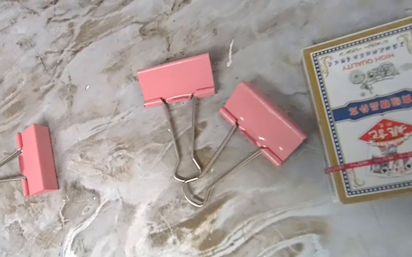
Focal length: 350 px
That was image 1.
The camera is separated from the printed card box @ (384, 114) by 23cm.
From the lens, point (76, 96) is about 27cm away.
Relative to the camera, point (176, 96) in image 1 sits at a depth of 25cm.
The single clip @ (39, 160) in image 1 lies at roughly 25cm from the camera.
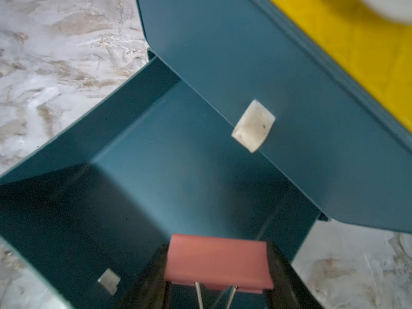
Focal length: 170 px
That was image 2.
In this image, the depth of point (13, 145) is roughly 18cm.
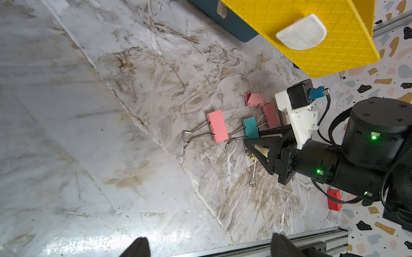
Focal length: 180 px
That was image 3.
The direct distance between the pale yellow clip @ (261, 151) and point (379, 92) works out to 66cm.
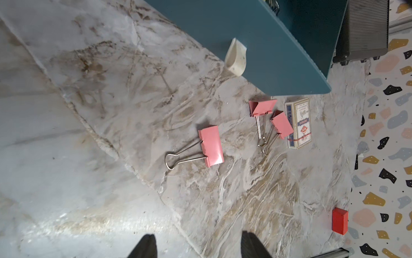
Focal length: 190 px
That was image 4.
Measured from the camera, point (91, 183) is 18cm away.
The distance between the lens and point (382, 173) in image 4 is 63cm.
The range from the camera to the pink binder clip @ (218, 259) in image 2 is 8cm.
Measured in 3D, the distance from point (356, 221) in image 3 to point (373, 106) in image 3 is 65cm.
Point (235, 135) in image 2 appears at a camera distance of 9cm.
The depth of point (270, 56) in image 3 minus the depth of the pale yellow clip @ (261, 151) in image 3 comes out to 9cm.
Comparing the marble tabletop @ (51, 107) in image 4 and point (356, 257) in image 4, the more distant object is point (356, 257) in image 4.
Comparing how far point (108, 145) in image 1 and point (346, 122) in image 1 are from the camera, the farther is point (108, 145) in image 1.
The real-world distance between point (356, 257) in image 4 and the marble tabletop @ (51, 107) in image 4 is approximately 89cm.
